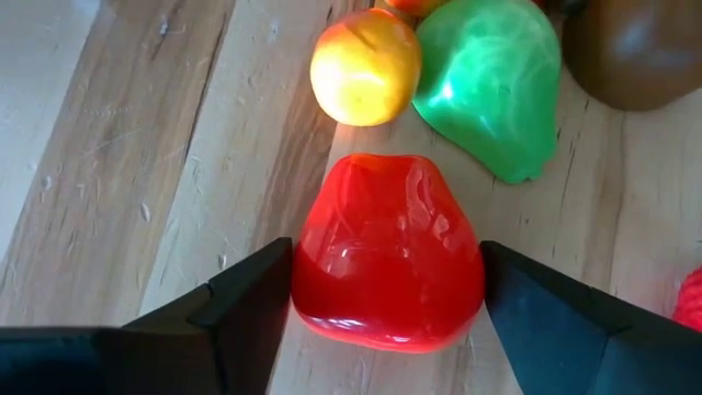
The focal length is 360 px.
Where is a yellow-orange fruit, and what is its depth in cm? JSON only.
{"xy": [364, 68], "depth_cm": 9.3}
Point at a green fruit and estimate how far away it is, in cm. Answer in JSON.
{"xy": [493, 81], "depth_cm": 9.8}
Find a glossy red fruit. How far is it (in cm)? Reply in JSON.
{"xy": [386, 263], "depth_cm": 8.9}
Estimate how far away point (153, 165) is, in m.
0.111
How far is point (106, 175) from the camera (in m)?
0.110
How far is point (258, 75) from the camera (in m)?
0.116
